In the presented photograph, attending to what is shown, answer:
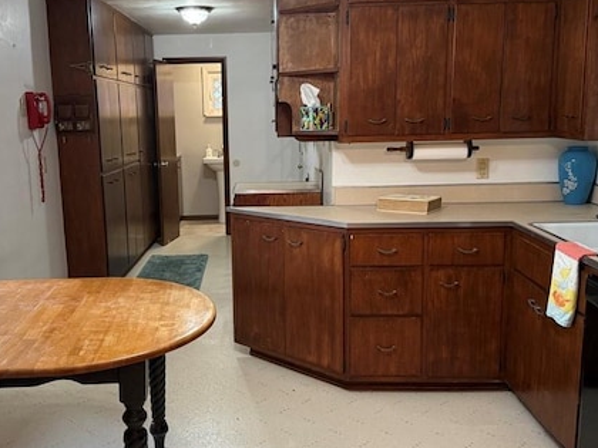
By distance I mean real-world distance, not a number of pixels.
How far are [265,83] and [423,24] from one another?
12.6ft

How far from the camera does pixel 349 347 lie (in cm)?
322

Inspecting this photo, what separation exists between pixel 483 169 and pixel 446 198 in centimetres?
27

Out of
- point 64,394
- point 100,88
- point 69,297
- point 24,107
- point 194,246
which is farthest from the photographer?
point 194,246

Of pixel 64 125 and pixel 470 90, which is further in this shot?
pixel 64 125

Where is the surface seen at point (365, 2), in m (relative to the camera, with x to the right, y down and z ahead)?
(0.34, -1.16, 3.30)

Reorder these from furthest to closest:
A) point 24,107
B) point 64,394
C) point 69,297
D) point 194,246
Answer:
point 194,246
point 24,107
point 64,394
point 69,297

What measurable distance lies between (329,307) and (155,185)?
4.10 meters

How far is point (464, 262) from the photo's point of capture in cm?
312

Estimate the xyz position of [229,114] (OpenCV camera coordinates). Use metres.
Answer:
(-0.79, -1.25, 7.03)

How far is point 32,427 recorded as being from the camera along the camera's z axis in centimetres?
281

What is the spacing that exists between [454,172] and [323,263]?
1.06 meters

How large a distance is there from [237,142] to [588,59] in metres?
4.52

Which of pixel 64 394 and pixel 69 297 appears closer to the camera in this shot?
pixel 69 297

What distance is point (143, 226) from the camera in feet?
20.4

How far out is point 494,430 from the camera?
9.45 feet

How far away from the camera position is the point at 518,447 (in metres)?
2.74

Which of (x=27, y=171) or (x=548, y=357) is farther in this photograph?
(x=27, y=171)

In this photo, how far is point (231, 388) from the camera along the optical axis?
128 inches

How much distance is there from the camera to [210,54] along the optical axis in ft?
22.9

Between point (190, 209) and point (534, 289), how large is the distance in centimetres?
622

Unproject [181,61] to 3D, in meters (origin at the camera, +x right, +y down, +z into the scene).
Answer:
(-1.30, -1.80, 6.80)

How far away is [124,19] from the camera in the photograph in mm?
5515
